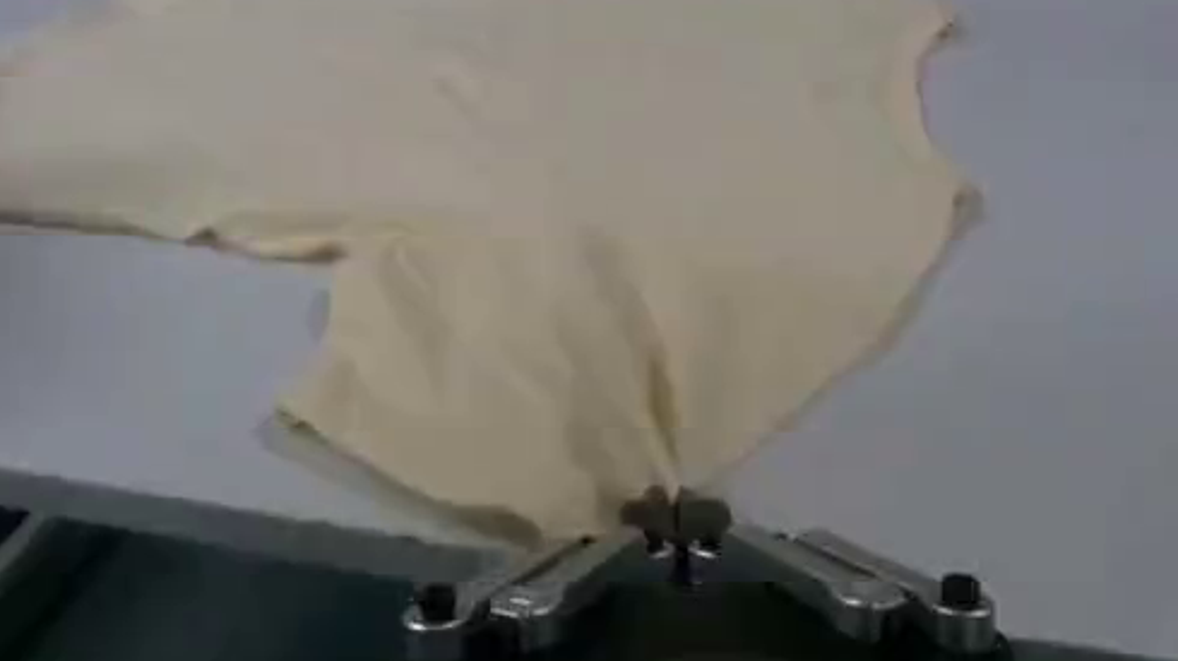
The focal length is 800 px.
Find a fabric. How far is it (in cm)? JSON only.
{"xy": [582, 135], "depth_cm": 37.7}
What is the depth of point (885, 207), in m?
0.34
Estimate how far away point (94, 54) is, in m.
0.45
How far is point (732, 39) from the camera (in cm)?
44.1
